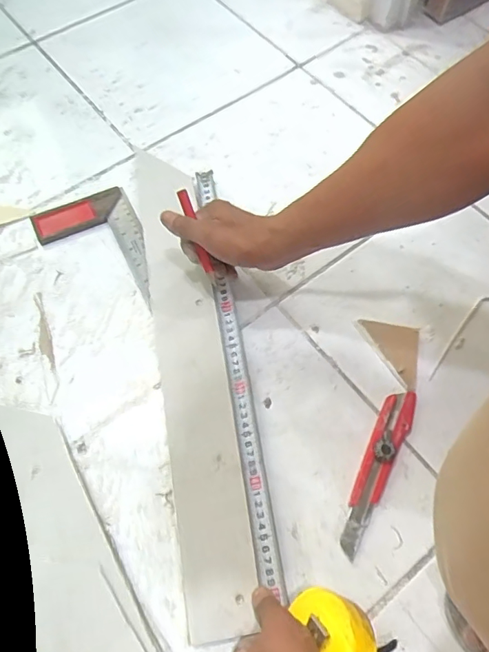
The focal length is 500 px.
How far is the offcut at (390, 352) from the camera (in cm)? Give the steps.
Edge pixels: (358, 319), (415, 390)
Physical size across the view ≈ 10.1 cm
Apparent size = √((415 − 358)² + (390 − 319)²) = 91 px
Distance from the camera = focal length × physical size / apparent size = 500 × 10.1 / 91 = 55.5 cm
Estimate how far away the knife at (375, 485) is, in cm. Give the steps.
Edge pixels: (407, 391), (342, 551)
Physical size across the view ≈ 17.4 cm
Apparent size = √((407 − 342)² + (551 − 391)²) = 173 px
Distance from the camera = focal length × physical size / apparent size = 500 × 17.4 / 173 = 50.3 cm
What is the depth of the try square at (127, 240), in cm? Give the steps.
Edge pixels: (108, 189), (149, 308)
Physical size across the view ≈ 15.5 cm
Apparent size = √((149 − 108)² + (308 − 189)²) = 126 px
Distance from the camera = focal length × physical size / apparent size = 500 × 15.5 / 126 = 61.5 cm
